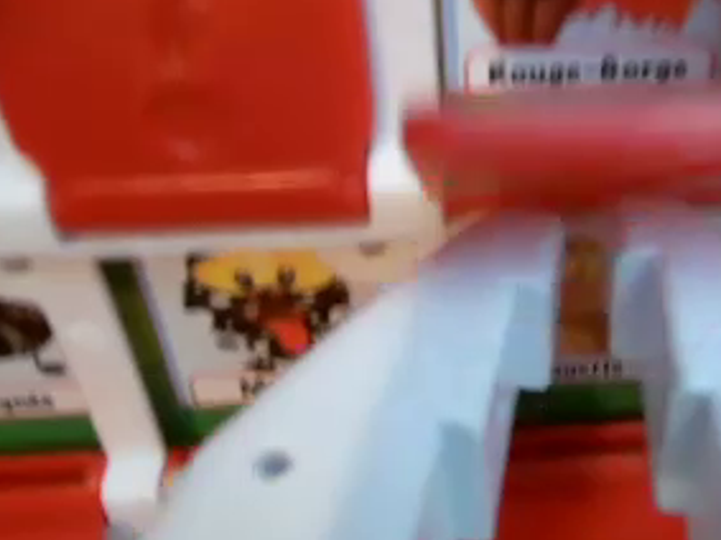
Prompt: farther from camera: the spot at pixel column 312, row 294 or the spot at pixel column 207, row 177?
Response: the spot at pixel column 312, row 294

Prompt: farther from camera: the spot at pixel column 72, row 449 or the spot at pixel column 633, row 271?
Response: the spot at pixel column 72, row 449

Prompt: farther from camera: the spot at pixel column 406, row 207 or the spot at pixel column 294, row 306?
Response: the spot at pixel column 294, row 306

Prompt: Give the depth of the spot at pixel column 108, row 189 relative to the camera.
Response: 73 mm

